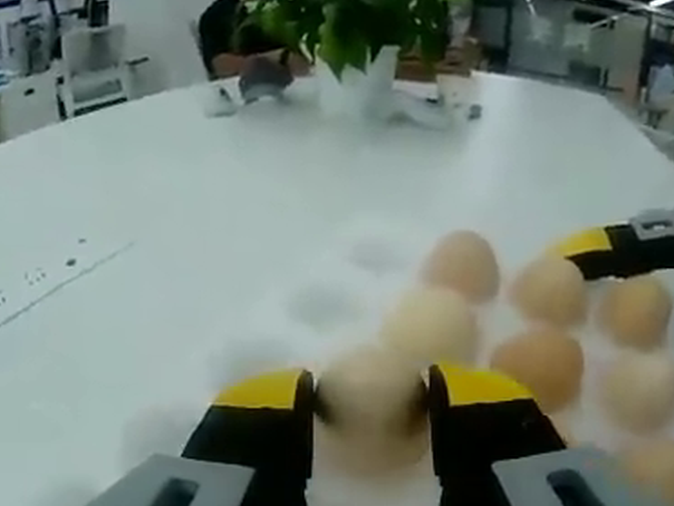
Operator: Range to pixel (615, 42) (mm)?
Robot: 3745
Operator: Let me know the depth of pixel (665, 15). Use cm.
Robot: 304
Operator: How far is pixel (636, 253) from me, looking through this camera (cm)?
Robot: 18
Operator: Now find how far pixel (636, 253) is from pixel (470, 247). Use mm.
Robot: 108
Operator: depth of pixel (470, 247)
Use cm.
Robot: 19
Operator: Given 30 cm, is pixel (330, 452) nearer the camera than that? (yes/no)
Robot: Yes
